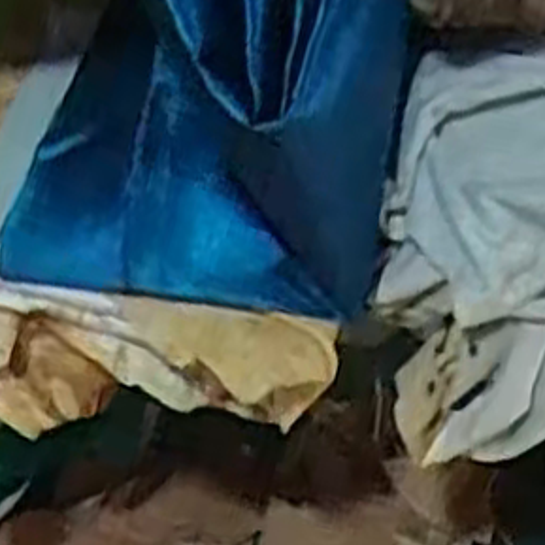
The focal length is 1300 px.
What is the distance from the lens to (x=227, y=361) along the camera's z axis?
60.6 cm

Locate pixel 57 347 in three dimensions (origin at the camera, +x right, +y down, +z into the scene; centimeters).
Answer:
(-10.7, 3.8, 65.5)

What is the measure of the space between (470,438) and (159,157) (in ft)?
0.65

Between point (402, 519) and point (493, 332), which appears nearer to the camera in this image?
point (493, 332)

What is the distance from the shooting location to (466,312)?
0.59 metres

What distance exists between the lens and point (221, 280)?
2.008 feet

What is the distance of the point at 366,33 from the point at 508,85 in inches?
2.76

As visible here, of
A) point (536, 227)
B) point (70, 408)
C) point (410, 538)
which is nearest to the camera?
point (536, 227)

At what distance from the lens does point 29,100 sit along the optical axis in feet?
2.32

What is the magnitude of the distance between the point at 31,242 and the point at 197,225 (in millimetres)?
79

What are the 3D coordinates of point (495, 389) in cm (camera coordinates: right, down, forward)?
(10.6, 5.6, 61.5)

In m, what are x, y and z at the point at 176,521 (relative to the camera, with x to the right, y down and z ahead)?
(-0.062, 0.160, 0.830)

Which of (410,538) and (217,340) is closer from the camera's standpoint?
(217,340)

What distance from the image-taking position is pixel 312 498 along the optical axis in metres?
0.86

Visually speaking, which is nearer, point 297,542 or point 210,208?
point 210,208

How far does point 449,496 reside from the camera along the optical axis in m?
0.80

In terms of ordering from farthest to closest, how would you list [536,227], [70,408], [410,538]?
[410,538] → [70,408] → [536,227]

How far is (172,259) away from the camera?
2.012 ft

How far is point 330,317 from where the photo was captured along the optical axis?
0.62 m

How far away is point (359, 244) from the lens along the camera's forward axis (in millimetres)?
622

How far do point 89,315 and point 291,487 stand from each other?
0.987 feet

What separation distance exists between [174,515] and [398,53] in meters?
0.35

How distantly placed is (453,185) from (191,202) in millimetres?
121
